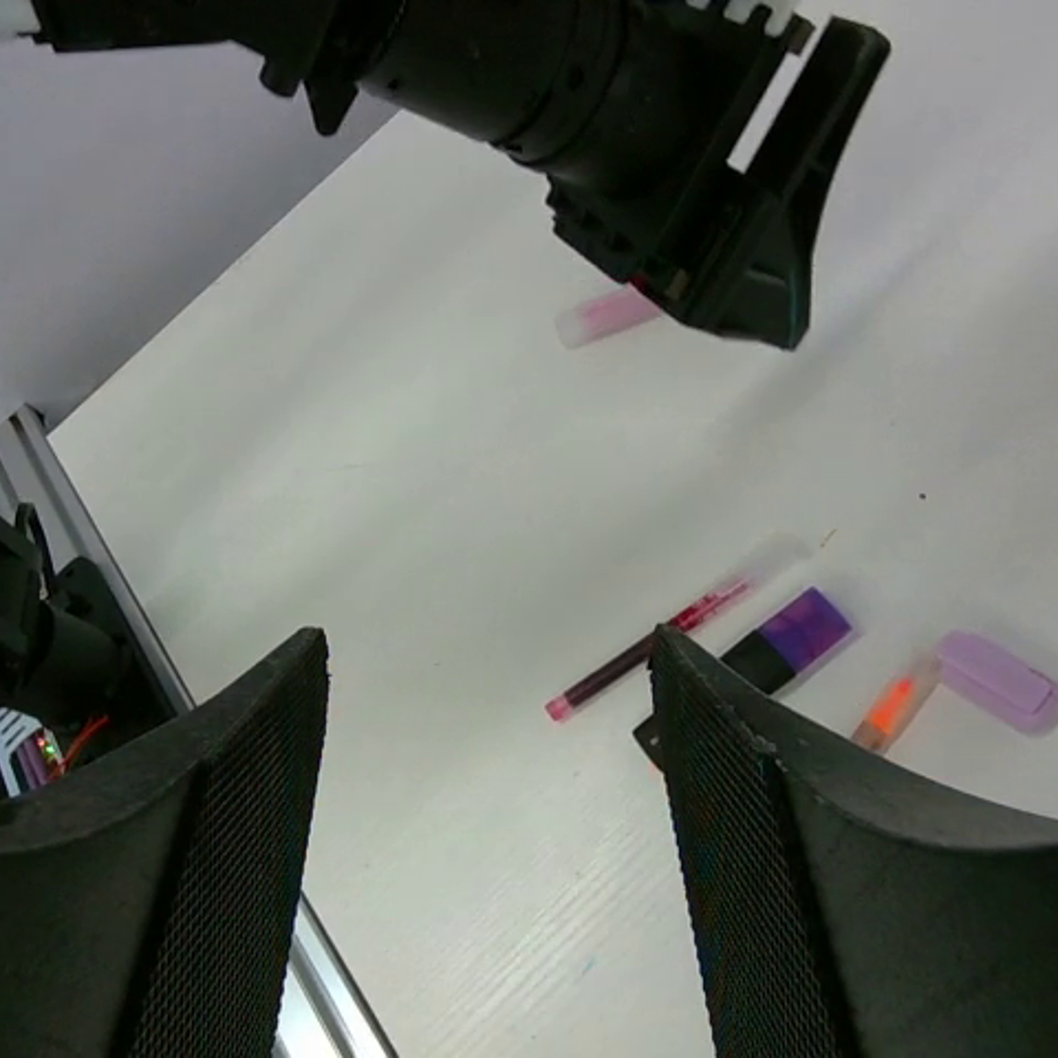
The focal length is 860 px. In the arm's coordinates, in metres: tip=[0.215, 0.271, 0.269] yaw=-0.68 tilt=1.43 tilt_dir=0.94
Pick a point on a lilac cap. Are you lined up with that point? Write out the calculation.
Lilac cap: at (979, 671)
Spot straight below the gripper: (724, 884)
Gap right in the image ≈ 0.114 m
Gap up in the image ≈ 0.069 m
Image right, in the arm's axes = (cos(yaw), sin(yaw)) = (cos(-0.68), sin(-0.68)) = (0.778, -0.629)
Image up, in the arm's axes = (-sin(yaw), cos(yaw)) = (0.629, 0.778)
Move = gap right × image right + gap up × image up = 0.114 × (0.778, -0.629) + 0.069 × (0.629, 0.778) = (0.132, -0.018) m
New position = tip + move = (0.215, 0.271) + (0.132, -0.018) = (0.347, 0.253) m
Distance to move = √(0.132² + (-0.018)²) = 0.133 m
Lined up (within 0.02 m)? 0.133 ≥ 0.02, so no
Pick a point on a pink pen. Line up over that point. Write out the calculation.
Pink pen: at (719, 596)
Spot straight below the gripper: (724, 884)
Gap right in the image ≈ 0.018 m
Gap up in the image ≈ 0.126 m
Image right, in the arm's axes = (cos(yaw), sin(yaw)) = (cos(-0.68), sin(-0.68)) = (0.778, -0.629)
Image up, in the arm's axes = (-sin(yaw), cos(yaw)) = (0.629, 0.778)
Move = gap right × image right + gap up × image up = 0.018 × (0.778, -0.629) + 0.126 × (0.629, 0.778) = (0.093, 0.087) m
New position = tip + move = (0.215, 0.271) + (0.093, 0.087) = (0.308, 0.358) m
Distance to move = √(0.093² + 0.087²) = 0.127 m
Lined up before moving (within 0.02 m)? 0.127 ≥ 0.02, so no
